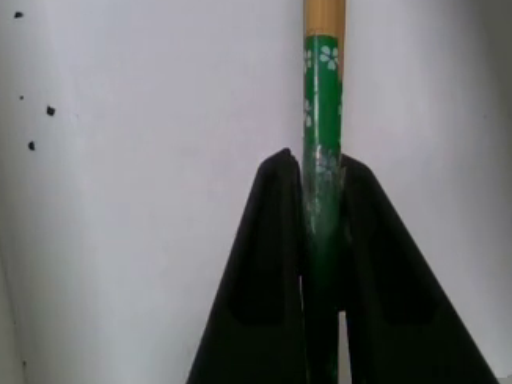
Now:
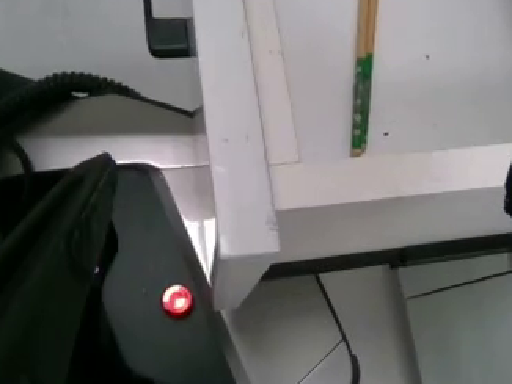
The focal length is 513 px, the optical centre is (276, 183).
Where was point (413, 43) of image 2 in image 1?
[265, 130]
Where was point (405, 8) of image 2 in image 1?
[250, 60]
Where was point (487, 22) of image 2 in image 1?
[400, 71]
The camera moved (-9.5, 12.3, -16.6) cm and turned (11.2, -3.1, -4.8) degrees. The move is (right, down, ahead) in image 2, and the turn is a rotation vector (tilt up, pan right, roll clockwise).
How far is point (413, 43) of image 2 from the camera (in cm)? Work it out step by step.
Match in image 1: (265, 130)
Lens distortion: small
With the camera's turn undone = (265, 130) rotated by (-11.2, 3.1, 4.8) degrees = (293, 231)
Shift in y = 231 - 43 = 188 px
Pixels from centre = 231 - 183 = 48 px
Depth = (focal length * move down - pixels from centre * move ahead) / shift = (513 * 12.3 - 48 * (-16.6)) / 188 = (6309.9 - (-796.8)) / 188 = 7106.7 / 188 = 37.8 cm
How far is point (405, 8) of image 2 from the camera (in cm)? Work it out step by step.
Match in image 1: (250, 60)
Lens distortion: small
With the camera's turn undone = (250, 60) rotated by (-11.2, 3.1, 4.8) degrees = (284, 162)
Shift in y = 162 - 8 = 154 px
Pixels from centre = 162 - 183 = -21 px
Depth = (focal length * move down - pixels from centre * move ahead) / shift = (513 * 12.3 - (-21) * (-16.6)) / 154 = (6309.9 - 348.6) / 154 = 5961.3 / 154 = 38.7 cm
